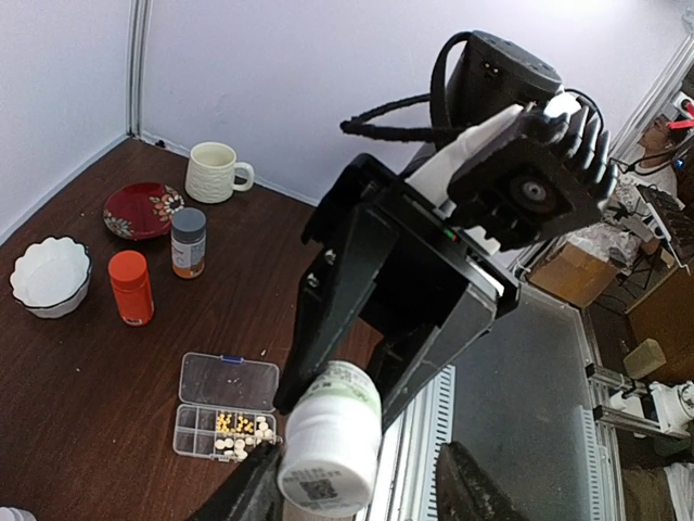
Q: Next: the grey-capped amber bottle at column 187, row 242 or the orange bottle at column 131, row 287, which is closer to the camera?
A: The orange bottle, it seems.
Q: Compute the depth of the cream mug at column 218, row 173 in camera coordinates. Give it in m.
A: Roughly 0.622m.
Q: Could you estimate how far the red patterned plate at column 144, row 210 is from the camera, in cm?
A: The red patterned plate at column 144, row 210 sits about 59.3cm away.
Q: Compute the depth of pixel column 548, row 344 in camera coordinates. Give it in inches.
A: Estimated at 29.0in.
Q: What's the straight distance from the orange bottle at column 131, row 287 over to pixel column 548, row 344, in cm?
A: I get 80.3cm.
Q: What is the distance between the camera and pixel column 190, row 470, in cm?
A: Approximately 36.7cm.
